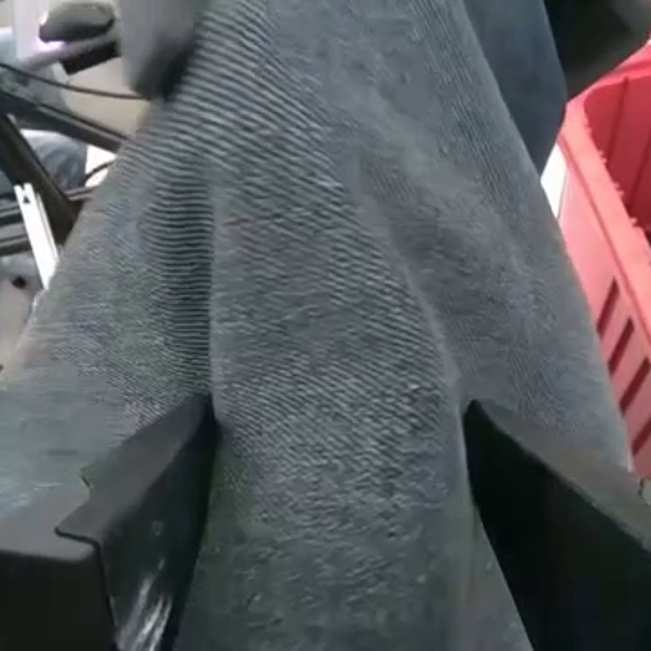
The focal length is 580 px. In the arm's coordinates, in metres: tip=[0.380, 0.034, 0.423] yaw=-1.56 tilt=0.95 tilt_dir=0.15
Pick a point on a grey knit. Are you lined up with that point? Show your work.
Grey knit: pixel (333, 344)
Where the gripper would land if it went straight down: (340, 426)
Gap right in the picture: about 0.001 m
Gap up in the picture: about 0.007 m
Picture right, in the arm's axes = (cos(yaw), sin(yaw)) = (cos(-1.56), sin(-1.56)) = (0.011, -1.000)
Picture up, in the arm's axes = (-sin(yaw), cos(yaw)) = (1.000, 0.011)
Move = gap right * picture right + gap up * picture up = 0.001 * (0.011, -1.000) + 0.007 * (1.000, 0.011) = (0.007, -0.001) m
New position = tip + move = (0.380, 0.034) + (0.007, -0.001) = (0.387, 0.033) m
Length of the move = sqrt(0.007^2 + (-0.001)^2) = 0.007 m
Lined up (within 0.02 m)? 0.007 < 0.02, so yes
